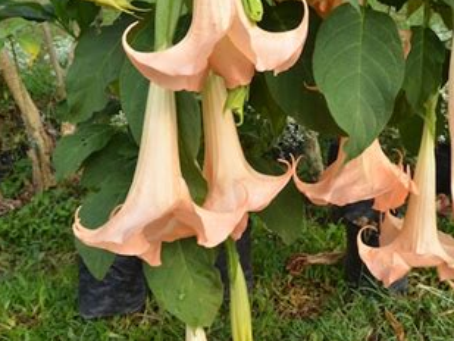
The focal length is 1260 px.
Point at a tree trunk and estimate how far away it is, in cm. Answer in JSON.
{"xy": [30, 125], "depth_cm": 300.6}
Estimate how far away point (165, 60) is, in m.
1.438
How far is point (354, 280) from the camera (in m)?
2.616
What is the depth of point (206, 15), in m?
1.458
